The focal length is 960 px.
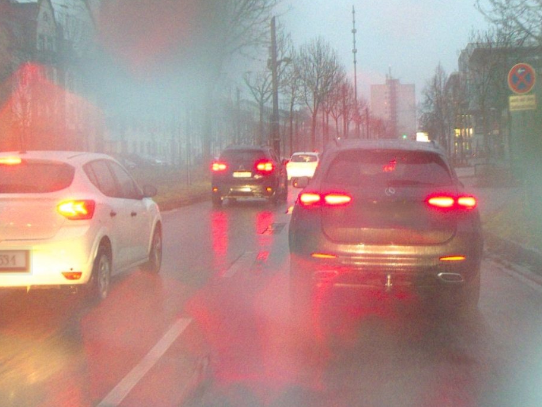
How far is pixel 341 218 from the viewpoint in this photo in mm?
8352

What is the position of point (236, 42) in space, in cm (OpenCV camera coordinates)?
(-136, -597, 3761)

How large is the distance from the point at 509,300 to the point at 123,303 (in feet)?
11.4

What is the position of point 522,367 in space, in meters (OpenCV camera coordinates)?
(2.13, 1.33, 8.05)

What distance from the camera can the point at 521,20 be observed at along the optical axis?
61.8 ft

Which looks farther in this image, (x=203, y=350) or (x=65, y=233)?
(x=65, y=233)

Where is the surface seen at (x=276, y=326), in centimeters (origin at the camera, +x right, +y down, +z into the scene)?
(5, 101, 836)

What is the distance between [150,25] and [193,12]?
597 cm

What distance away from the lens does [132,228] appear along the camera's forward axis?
1075cm

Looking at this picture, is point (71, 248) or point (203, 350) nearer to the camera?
point (203, 350)

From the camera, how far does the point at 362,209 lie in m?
8.37

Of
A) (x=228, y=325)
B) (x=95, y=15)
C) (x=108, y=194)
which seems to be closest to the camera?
(x=228, y=325)

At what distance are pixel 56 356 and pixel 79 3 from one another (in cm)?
1591

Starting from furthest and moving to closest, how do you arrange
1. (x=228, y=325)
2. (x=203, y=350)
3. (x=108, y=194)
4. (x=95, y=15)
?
(x=95, y=15)
(x=108, y=194)
(x=228, y=325)
(x=203, y=350)

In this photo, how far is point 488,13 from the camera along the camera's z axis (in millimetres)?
19014

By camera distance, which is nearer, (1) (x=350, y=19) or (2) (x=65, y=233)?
(1) (x=350, y=19)

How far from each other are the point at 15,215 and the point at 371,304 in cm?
324

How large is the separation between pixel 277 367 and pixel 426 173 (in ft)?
6.63

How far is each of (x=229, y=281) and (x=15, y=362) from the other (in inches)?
81.6

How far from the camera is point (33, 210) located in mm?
8855

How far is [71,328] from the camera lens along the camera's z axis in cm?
883

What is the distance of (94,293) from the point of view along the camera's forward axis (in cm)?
896

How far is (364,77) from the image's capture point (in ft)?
26.9
